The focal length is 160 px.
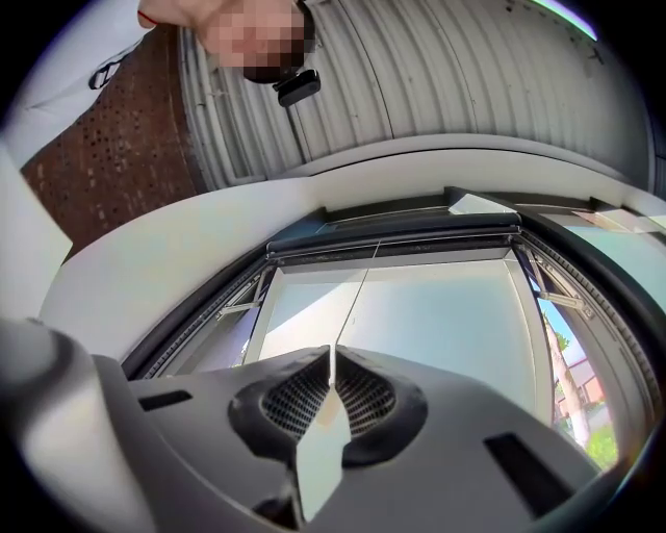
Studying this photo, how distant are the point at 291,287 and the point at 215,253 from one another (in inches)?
10.92

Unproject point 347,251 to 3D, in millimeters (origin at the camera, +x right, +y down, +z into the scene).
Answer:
(43, -51, 454)

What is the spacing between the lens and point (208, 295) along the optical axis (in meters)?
0.36

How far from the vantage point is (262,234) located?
622 millimetres

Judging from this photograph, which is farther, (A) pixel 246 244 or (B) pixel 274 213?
(B) pixel 274 213

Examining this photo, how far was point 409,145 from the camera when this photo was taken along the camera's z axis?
83.9 centimetres

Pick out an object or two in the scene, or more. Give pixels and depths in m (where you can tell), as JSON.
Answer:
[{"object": "cord", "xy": [357, 292]}, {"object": "bar", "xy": [395, 246], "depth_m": 0.404}]

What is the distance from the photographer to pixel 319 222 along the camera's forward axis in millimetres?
1059

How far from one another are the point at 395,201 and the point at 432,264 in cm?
76.1

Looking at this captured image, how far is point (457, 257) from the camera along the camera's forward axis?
1.217 feet

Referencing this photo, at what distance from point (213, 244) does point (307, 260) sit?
0.30m

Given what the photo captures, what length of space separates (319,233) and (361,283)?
207mm

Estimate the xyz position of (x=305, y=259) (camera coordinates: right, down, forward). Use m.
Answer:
(-0.089, -0.030, 0.515)

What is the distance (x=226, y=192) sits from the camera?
447 mm

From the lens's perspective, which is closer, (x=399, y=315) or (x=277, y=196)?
(x=399, y=315)

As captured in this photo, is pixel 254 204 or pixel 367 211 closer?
pixel 254 204

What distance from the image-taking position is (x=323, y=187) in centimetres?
107.9

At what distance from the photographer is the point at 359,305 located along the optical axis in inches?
16.64
